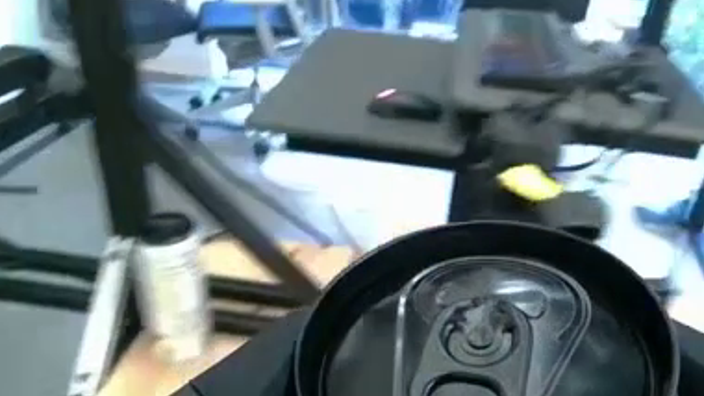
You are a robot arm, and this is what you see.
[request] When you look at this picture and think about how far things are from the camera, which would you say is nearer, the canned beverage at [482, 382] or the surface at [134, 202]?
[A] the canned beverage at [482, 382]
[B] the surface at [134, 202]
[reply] A
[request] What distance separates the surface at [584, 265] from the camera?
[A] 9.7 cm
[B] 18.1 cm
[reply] A
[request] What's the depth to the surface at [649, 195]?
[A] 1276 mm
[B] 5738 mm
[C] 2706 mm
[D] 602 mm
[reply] C
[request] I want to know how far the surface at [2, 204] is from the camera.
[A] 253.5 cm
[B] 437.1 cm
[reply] A
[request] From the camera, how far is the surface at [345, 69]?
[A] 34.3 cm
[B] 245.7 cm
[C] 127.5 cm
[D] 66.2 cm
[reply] C
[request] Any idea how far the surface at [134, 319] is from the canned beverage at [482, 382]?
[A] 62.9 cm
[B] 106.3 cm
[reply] A
